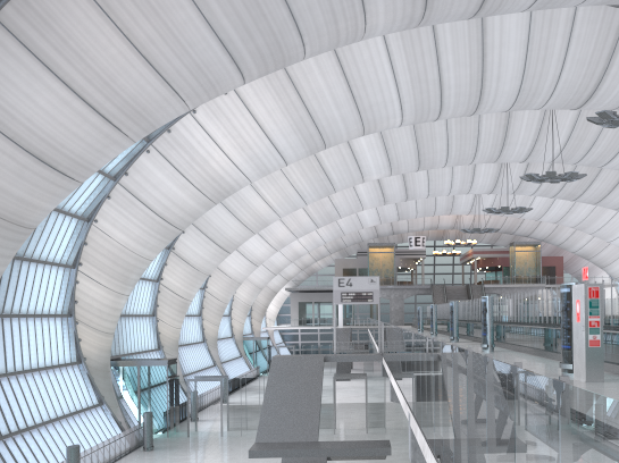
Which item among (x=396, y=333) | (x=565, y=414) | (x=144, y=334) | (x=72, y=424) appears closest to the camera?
(x=565, y=414)

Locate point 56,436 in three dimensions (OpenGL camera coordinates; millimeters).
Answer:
(-10113, -8255, -41200)

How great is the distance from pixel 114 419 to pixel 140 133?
2093 centimetres

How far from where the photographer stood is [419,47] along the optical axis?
1743 inches

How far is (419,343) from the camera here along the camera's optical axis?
1108cm

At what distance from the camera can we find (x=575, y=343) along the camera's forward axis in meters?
18.8

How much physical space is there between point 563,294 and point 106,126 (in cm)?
1629

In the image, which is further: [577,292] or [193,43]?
[193,43]

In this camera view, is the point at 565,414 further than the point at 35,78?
No

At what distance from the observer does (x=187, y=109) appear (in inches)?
1337

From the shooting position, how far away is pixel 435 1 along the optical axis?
31836mm

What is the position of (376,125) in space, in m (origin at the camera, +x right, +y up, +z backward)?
(3.35, 5.25, -50.37)

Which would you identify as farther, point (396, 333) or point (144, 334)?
point (144, 334)

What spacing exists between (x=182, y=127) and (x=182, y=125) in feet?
0.44

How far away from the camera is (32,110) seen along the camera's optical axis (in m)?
28.9

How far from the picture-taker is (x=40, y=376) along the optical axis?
4238cm

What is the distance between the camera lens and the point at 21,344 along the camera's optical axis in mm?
40705

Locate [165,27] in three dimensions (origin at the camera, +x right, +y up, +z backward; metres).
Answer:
(-3.89, 5.55, -28.61)

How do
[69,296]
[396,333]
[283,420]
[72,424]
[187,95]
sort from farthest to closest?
[69,296], [72,424], [187,95], [283,420], [396,333]

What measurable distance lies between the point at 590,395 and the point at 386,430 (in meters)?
52.2

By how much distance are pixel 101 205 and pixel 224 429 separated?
46.8 ft

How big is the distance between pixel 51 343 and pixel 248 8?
71.8 ft

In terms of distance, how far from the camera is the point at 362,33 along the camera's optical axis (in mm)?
33492
